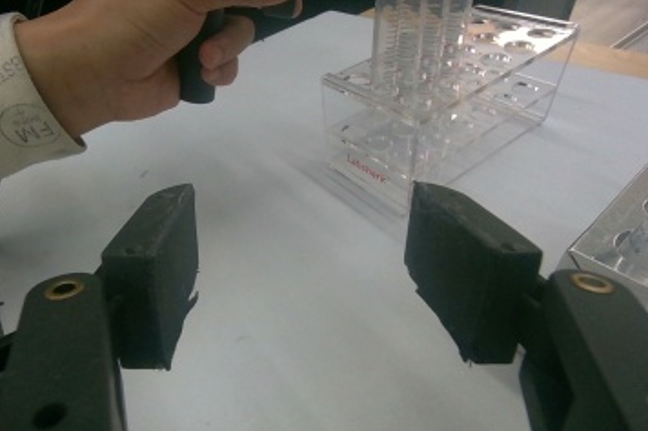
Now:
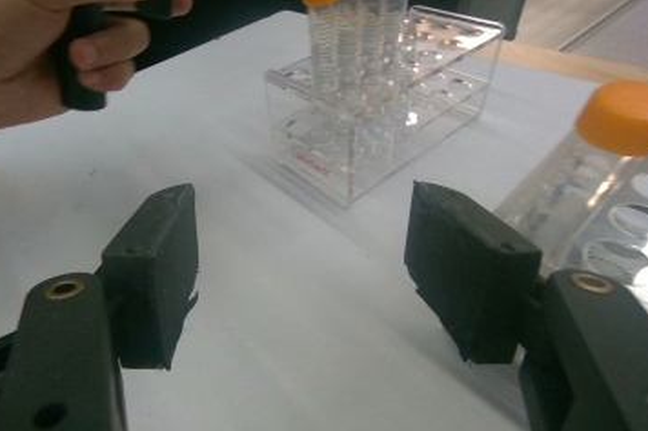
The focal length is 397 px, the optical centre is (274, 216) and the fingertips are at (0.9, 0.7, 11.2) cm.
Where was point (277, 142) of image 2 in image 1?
[331, 147]
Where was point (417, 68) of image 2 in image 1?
[483, 71]
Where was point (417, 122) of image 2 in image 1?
[478, 128]
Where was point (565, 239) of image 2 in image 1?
out of view
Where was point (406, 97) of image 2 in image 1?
[468, 101]
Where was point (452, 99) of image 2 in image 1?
[517, 104]
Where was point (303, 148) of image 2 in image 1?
[358, 153]
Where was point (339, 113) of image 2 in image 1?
[401, 119]
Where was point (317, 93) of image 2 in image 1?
[377, 98]
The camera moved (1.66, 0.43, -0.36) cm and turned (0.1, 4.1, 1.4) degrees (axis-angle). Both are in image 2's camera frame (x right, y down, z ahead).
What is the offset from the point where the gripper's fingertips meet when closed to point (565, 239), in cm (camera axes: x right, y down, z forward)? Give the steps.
Match in image 1: out of view, so can't triangulate
Estimated depth ≈ 13.4 cm
Right of the camera = (x - centre x) × depth / focal length = (565 - 274) × 13.4 / 397 = 9.8 cm
Down from the camera = (y - centre y) × depth / focal length = (239 - 216) × 13.4 / 397 = 0.8 cm
From the fingertips = (right, down, depth) - fingertips = (9.8, 0.8, 13.4) - (0.9, 0.7, 11.2) = (8.9, 0.1, 2.2) cm
Between the fingers? no
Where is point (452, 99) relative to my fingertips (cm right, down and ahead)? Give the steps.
Match in image 1: (517, 104)
Lens distortion: small
With the camera's turn undone = (517, 104) rotated by (-0.1, -4.1, -1.4) degrees = (477, 104)
Disparity in x = 477 - 452 = 25 px
Pixels from centre = 477 - 274 = 203 px
Depth = (focal length × move right - pixels from centre × move ahead) / disparity = (397 × 1.66 - 203 × (-0.36)) / 25 = (659.02 - (-73.08)) / 25 = 732.1 / 25 = 29.3 cm
Right of the camera = (x - centre x) × depth / focal length = (452 - 274) × 29.3 / 397 = 13.1 cm
Down from the camera = (y - centre y) × depth / focal length = (99 - 216) × 29.3 / 397 = -8.6 cm
From the fingertips = (right, down, depth) - fingertips = (13.1, -8.6, 29.3) - (0.9, 0.7, 11.2) = (12.2, -9.3, 18.1) cm
Between the fingers? no
